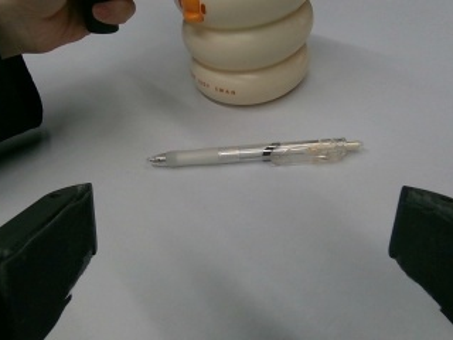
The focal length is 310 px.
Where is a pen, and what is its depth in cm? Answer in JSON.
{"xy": [320, 150], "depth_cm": 20.2}
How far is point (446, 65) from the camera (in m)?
0.244
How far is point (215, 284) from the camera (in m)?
0.163
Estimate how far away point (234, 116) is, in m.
0.248
